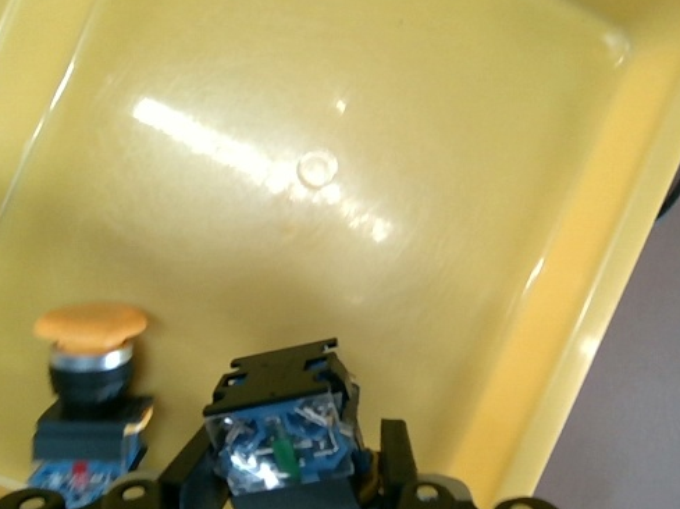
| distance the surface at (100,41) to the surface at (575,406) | 10.3 inches |
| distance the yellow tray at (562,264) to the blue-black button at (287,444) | 6.1 inches |
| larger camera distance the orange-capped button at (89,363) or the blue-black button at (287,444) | the orange-capped button |
